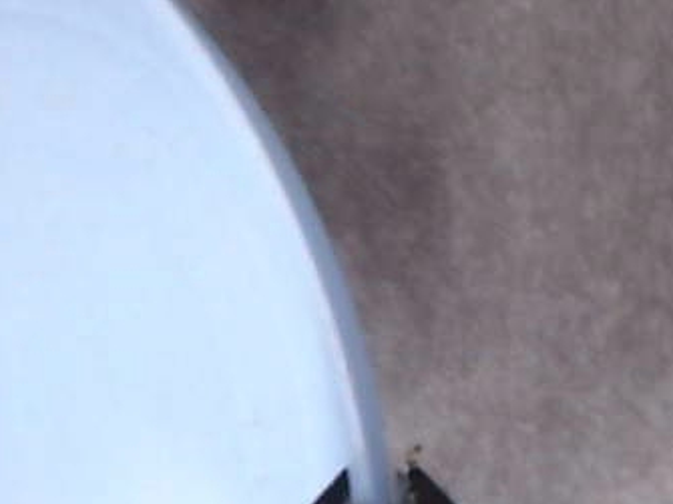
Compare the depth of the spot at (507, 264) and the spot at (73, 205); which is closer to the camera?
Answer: The spot at (73, 205)
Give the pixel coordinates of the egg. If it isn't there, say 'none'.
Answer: none
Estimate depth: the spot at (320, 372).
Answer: 140 mm
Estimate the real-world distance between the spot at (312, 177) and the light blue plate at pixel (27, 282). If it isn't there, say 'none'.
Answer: 98 mm
